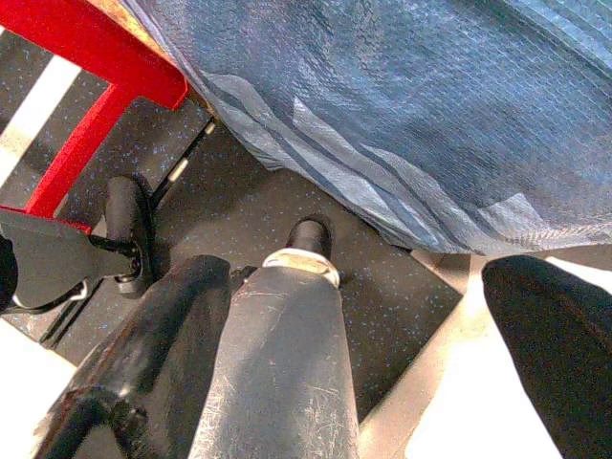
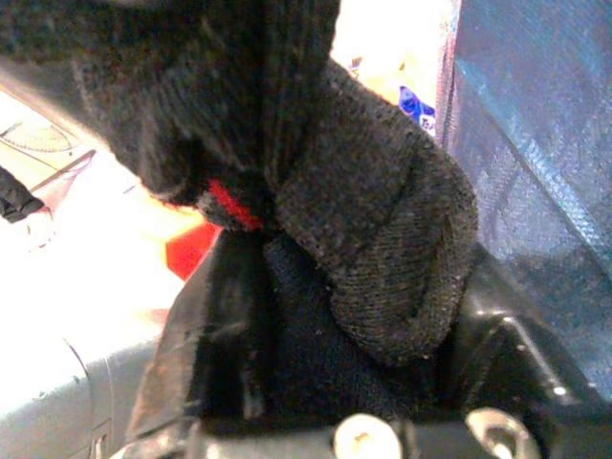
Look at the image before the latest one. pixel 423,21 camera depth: 13 centimeters
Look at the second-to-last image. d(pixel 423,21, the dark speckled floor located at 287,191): 48 centimeters
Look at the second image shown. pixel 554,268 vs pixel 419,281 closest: Pixel 419,281
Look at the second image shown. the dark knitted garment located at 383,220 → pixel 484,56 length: 25 centimeters
